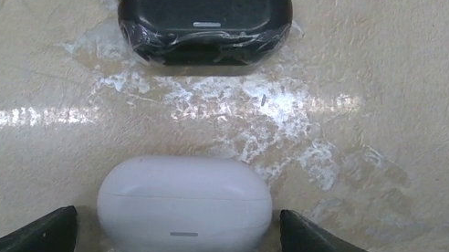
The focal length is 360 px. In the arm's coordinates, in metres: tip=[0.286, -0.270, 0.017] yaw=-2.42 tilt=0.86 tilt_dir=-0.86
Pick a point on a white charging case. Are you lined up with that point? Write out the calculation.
White charging case: pixel (184, 206)
Where the gripper would land, going straight down: (176, 216)
Offset right in the picture: about 0.004 m
Offset up in the picture: about 0.006 m
Picture right, in the arm's axes = (cos(yaw), sin(yaw)) = (cos(-2.42), sin(-2.42)) = (-0.751, -0.661)
Picture up, in the arm's axes = (-sin(yaw), cos(yaw)) = (0.661, -0.751)
Move = offset right * picture right + offset up * picture up = 0.004 * (-0.751, -0.661) + 0.006 * (0.661, -0.751) = (0.001, -0.007) m
New position = tip + move = (0.286, -0.270) + (0.001, -0.007) = (0.287, -0.277) m
Length of the move = sqrt(0.001^2 + (-0.007)^2) = 0.007 m
Lined up (within 0.02 m)? 0.007 < 0.02, so yes
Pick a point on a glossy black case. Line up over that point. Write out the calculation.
Glossy black case: pixel (205, 11)
Where the gripper would land, going straight down: (176, 216)
Offset right in the picture: about 0.011 m
Offset up in the picture: about 0.077 m
Picture right, in the arm's axes = (cos(yaw), sin(yaw)) = (cos(-2.42), sin(-2.42)) = (-0.751, -0.661)
Picture up, in the arm's axes = (-sin(yaw), cos(yaw)) = (0.661, -0.751)
Move = offset right * picture right + offset up * picture up = 0.011 * (-0.751, -0.661) + 0.077 * (0.661, -0.751) = (0.043, -0.065) m
New position = tip + move = (0.286, -0.270) + (0.043, -0.065) = (0.329, -0.335) m
Length of the move = sqrt(0.043^2 + (-0.065)^2) = 0.078 m
Lined up before the move (within 0.02 m)? 0.078 >= 0.02, so no
